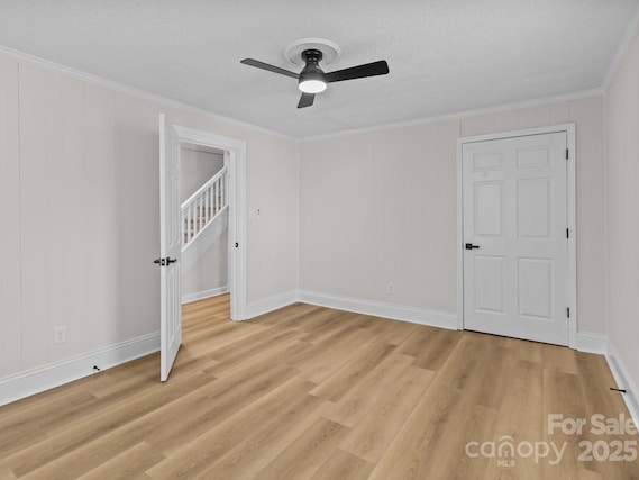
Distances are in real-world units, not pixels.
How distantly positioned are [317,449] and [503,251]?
115 inches

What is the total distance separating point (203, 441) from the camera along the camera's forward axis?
2.02m

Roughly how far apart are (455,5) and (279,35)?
1054 millimetres

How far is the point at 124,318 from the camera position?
10.3 ft

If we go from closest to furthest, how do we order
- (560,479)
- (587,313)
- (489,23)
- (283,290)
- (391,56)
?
1. (560,479)
2. (489,23)
3. (391,56)
4. (587,313)
5. (283,290)

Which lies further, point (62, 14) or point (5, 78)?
point (5, 78)

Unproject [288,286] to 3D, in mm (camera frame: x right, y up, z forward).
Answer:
(-478, -691, 5214)

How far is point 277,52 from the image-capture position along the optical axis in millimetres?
2479

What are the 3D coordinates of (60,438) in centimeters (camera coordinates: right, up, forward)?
(-155, -119, 202)

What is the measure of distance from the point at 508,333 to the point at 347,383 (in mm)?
2106

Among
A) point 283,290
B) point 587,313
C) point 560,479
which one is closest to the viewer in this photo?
point 560,479

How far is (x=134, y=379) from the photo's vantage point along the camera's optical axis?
2.78 meters

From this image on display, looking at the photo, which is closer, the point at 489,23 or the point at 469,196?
the point at 489,23

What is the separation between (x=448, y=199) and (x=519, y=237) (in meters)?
0.84

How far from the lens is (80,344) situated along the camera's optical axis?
282 centimetres

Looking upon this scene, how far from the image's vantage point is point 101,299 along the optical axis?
298cm

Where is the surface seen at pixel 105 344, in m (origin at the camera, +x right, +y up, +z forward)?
(-1.89, -0.92, 2.99)

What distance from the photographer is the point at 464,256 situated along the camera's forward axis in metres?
4.07

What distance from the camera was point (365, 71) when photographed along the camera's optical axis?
233cm

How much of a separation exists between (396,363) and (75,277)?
2.85 m

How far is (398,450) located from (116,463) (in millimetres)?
1541

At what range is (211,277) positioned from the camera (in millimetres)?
5926
